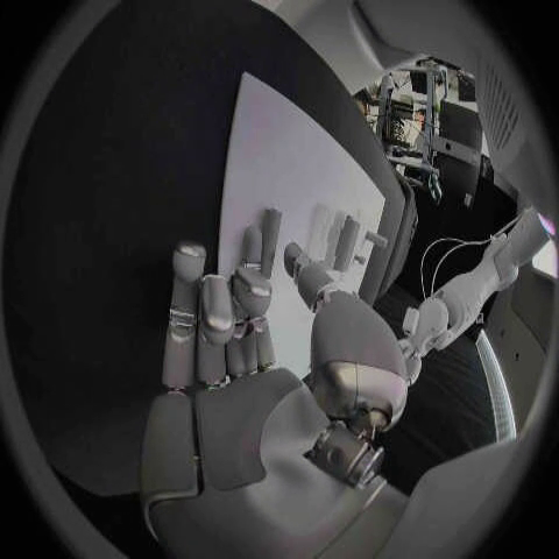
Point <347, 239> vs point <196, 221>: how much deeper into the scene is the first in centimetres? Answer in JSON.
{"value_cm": 8.1}
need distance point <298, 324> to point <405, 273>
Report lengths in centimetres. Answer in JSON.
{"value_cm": 362.4}
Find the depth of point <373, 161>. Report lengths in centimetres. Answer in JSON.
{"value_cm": 21.2}
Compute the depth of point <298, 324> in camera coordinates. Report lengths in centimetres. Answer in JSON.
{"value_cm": 22.5}
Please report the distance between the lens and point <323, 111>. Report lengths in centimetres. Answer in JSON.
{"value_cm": 11.9}
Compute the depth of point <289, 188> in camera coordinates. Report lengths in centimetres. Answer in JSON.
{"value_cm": 13.0}
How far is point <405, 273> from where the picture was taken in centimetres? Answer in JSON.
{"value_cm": 261.2}
